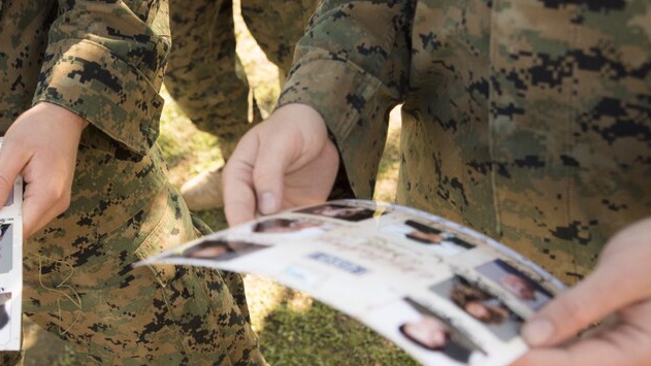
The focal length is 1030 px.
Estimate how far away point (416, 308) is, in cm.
66.4
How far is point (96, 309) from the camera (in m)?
1.11
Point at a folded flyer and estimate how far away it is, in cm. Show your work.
Pixel: (394, 280)
Endpoints: (152, 257), (528, 318)
Size in pixels = sqrt((528 - 152)^2 + (318 - 257)^2) = 381 px
Actual size ≈ 26.0 cm
Distance = focal length * actual size / size in pixels = 1030 * 26.0 / 381 = 70.3 cm
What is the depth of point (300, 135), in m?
0.82
